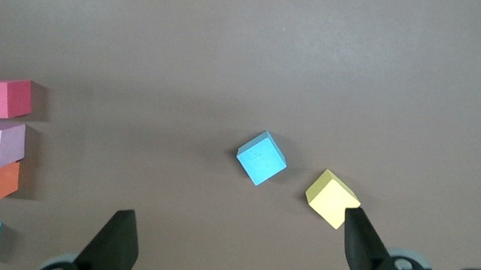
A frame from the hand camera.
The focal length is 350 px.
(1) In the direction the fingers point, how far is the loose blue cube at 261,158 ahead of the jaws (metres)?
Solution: 0.401
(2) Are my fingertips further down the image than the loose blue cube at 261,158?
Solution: yes
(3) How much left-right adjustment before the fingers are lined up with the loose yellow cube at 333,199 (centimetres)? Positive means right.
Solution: +12.6
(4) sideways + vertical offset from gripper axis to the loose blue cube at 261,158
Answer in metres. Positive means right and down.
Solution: [+0.009, +0.107]
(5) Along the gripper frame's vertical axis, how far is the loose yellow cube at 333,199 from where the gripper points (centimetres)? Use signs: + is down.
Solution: +17.4
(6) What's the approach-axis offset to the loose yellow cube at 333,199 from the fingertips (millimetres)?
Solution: 391
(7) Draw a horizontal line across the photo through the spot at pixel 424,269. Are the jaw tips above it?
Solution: yes
